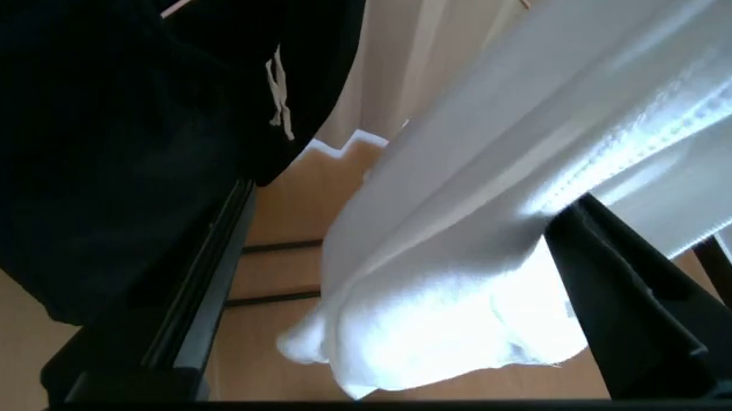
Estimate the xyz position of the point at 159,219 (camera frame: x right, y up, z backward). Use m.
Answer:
(-0.234, -0.016, -0.430)

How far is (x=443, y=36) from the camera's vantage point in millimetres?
1070

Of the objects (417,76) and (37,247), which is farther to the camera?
(417,76)

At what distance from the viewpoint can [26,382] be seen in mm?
1028

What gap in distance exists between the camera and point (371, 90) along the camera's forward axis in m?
1.19

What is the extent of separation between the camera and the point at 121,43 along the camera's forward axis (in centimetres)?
27.5

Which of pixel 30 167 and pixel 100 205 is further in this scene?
pixel 100 205

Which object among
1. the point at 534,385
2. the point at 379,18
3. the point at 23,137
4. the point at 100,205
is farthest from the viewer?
the point at 534,385

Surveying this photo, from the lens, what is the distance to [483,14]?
3.223 ft

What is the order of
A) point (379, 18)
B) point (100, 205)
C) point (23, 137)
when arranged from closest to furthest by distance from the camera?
point (23, 137) < point (100, 205) < point (379, 18)

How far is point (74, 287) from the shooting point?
0.42m

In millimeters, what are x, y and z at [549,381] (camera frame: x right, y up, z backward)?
(553, -530, -1146)

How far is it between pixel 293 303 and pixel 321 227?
26.6 cm

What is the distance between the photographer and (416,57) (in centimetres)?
106.8

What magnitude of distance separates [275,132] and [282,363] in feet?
2.74

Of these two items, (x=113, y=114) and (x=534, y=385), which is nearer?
(x=113, y=114)

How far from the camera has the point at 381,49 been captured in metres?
1.03

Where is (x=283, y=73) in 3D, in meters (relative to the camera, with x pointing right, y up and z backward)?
(-0.094, 0.151, -0.437)

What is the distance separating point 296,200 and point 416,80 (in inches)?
22.35

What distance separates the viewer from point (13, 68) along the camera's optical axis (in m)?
0.24

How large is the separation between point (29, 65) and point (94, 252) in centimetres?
21.9

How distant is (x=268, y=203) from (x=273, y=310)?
369 millimetres

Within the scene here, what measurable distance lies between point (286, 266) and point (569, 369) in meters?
0.93
